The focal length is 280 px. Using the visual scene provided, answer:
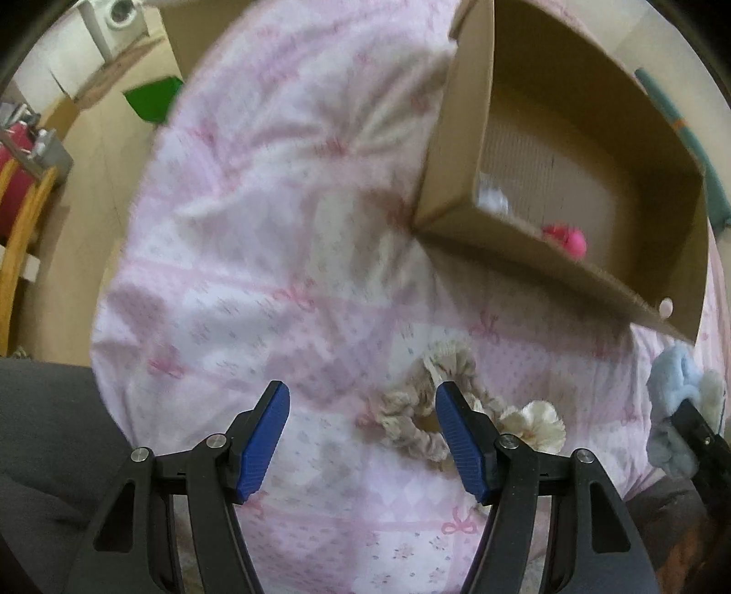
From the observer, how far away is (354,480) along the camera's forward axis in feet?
0.447

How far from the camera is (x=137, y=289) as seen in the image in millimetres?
134

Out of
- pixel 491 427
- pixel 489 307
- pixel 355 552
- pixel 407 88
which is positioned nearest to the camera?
pixel 491 427

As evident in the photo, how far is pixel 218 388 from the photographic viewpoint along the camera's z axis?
14.1 centimetres

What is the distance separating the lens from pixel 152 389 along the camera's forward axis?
128mm

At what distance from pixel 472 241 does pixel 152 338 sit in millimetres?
200

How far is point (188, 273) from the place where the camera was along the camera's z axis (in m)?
0.148

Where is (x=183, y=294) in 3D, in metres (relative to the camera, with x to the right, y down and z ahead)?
(-0.104, -0.010, 0.139)

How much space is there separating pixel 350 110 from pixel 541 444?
26.9 cm

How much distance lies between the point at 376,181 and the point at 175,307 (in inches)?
5.84

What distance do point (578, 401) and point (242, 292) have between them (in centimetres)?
26.2

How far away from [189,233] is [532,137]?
0.283m

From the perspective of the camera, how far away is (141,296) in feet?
0.439

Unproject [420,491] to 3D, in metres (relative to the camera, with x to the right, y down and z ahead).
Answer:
(0.034, 0.108, 0.141)

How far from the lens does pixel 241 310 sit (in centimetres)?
15.0

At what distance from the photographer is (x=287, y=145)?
0.585ft

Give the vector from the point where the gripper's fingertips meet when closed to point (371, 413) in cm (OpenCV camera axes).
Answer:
(0.5, 2.3, 2.1)

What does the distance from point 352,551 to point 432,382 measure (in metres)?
0.111

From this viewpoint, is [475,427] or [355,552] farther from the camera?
[355,552]

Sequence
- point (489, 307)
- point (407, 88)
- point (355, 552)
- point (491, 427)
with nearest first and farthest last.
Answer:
point (491, 427)
point (355, 552)
point (489, 307)
point (407, 88)

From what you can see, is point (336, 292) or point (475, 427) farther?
point (336, 292)

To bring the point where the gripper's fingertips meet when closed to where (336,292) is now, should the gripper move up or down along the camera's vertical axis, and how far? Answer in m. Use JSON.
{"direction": "up", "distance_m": 0.045}

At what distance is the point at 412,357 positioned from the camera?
0.528 feet

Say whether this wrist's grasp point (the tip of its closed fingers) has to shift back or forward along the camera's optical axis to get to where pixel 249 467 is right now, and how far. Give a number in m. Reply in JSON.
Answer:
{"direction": "back", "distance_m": 0.064}

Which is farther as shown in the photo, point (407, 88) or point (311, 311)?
point (407, 88)

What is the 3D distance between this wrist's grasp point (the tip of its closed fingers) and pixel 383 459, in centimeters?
5.3

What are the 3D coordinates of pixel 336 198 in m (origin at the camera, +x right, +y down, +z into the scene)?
(-0.016, -0.070, 0.166)
